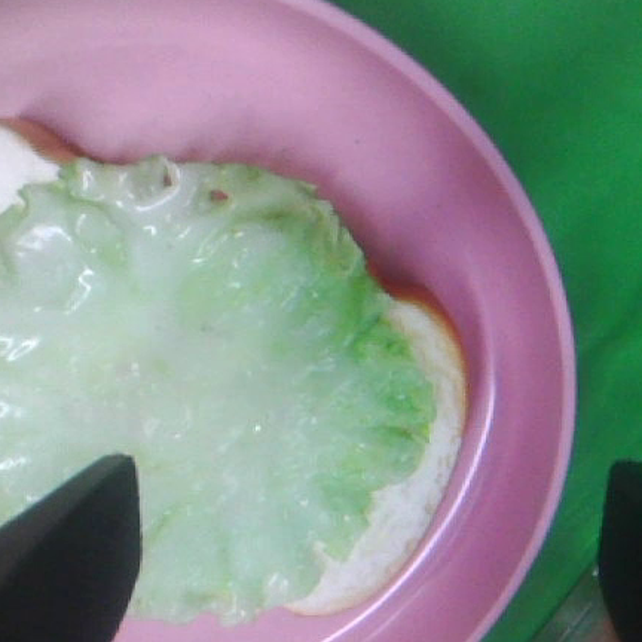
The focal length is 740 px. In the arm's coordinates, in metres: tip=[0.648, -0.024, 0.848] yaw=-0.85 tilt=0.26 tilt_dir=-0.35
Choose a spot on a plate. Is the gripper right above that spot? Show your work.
Plate: pixel (277, 80)
Where the gripper would land: (315, 393)
Error right in the image ≈ -0.007 m
Error up in the image ≈ 0.071 m
Image right, in the arm's axes = (cos(yaw), sin(yaw)) = (cos(-0.85), sin(-0.85)) = (0.660, -0.751)
Image up, in the arm's axes = (-sin(yaw), cos(yaw)) = (0.751, 0.660)
Move = error right × image right + error up × image up = -0.007 × (0.660, -0.751) + 0.071 × (0.751, 0.660) = (0.049, 0.052) m
Target = tip + move = (0.648, -0.024) + (0.049, 0.052) = (0.697, 0.028) m
Length of the move = √(0.049² + 0.052²) = 0.071 m
Lined up (within 0.02 m)? 0.071 ≥ 0.02, so no
